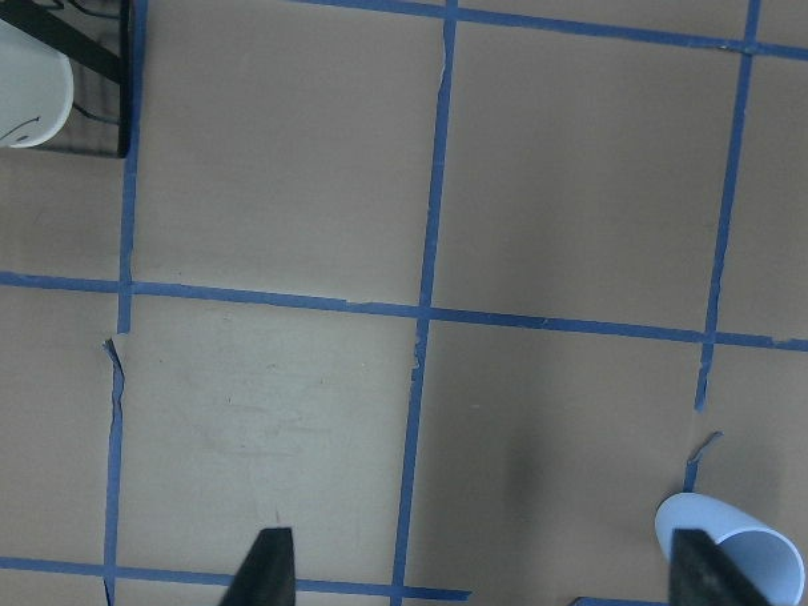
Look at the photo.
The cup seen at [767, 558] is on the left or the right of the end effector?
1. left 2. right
2
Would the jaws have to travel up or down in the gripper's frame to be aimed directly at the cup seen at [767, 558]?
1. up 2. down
2
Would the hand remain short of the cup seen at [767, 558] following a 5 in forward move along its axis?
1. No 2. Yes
2
